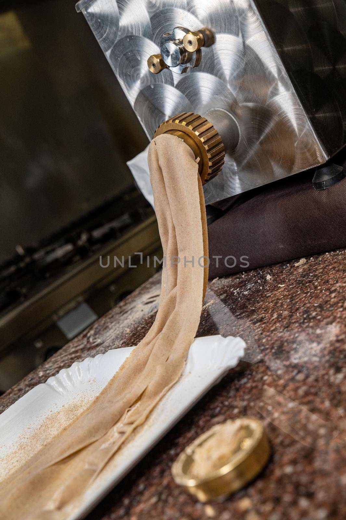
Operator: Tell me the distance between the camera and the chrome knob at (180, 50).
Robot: The z-distance from the camera to the chrome knob at (180, 50) is 629mm.
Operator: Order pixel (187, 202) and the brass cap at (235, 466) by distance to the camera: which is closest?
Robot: Of pixel (187, 202) and the brass cap at (235, 466), the shallower in depth is the brass cap at (235, 466).
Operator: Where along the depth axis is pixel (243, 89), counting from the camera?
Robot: Pixel (243, 89) is at a depth of 624mm.
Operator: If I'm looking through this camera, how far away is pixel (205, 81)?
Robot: In camera coordinates, pixel (205, 81) has a depth of 648mm.
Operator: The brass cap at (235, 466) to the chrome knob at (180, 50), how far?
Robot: The distance separating the brass cap at (235, 466) and the chrome knob at (180, 50) is roughly 381mm.
